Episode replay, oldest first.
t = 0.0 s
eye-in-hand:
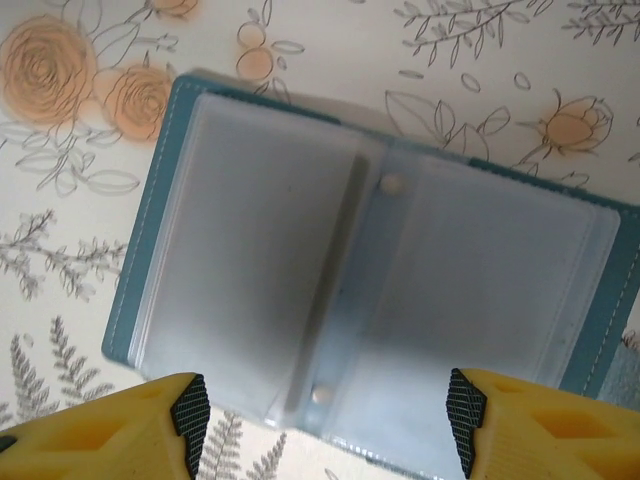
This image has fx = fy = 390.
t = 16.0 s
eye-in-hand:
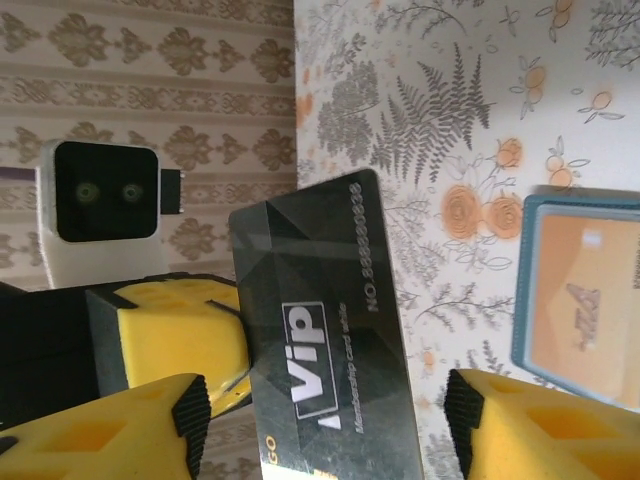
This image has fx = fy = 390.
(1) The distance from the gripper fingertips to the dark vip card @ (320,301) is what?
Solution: 2.1 cm
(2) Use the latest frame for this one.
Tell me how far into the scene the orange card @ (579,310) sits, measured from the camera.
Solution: 19.4 cm
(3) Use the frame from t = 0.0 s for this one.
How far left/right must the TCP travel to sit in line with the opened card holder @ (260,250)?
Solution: left by 2.0 cm
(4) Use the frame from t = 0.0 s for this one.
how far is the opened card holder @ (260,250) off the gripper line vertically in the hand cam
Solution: up by 1.7 cm
